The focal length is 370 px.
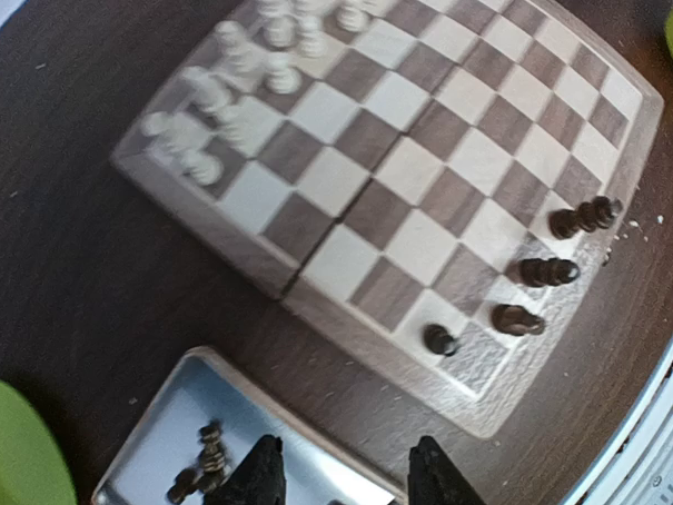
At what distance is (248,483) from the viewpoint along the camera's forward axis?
2.65 inches

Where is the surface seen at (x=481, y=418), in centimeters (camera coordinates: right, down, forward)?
(8.1, 9.3, 18.5)

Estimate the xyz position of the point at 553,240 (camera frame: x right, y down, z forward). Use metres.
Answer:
(0.125, -0.007, 0.191)

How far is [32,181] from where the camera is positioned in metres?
0.233

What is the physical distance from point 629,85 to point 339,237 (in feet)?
0.793

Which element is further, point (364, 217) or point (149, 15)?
point (149, 15)

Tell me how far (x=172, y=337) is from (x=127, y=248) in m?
0.067

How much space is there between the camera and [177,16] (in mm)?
240

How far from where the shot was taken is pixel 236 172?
7.86 inches

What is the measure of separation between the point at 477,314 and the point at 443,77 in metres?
0.138

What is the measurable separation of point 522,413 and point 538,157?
0.529ft

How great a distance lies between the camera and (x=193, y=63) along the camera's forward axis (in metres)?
0.209

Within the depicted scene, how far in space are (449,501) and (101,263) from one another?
250 mm

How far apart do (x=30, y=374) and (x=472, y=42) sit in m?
0.402

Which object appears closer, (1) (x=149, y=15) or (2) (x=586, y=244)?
(2) (x=586, y=244)

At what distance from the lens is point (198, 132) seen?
0.203 metres

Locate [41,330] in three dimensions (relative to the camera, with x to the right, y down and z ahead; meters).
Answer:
(-0.226, 0.059, 0.222)

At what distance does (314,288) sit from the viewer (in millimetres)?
192

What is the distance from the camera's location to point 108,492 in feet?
0.681

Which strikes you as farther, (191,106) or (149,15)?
(149,15)

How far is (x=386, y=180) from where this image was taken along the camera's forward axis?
196 mm
